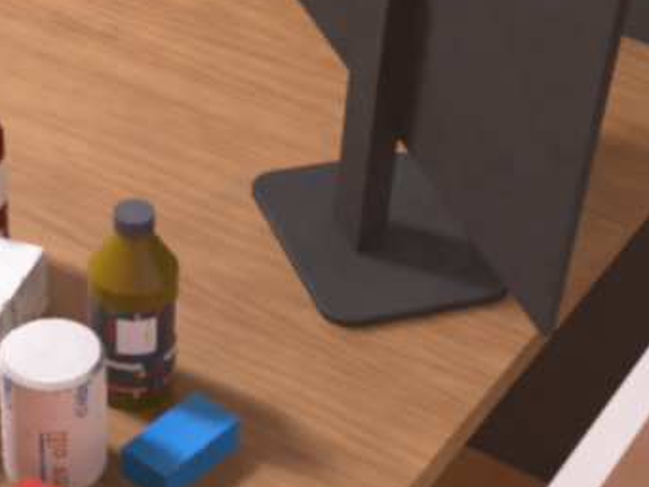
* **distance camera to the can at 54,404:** 1.08 m
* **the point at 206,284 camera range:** 1.34 m
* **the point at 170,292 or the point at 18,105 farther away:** The point at 18,105
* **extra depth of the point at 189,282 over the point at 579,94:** 0.31 m
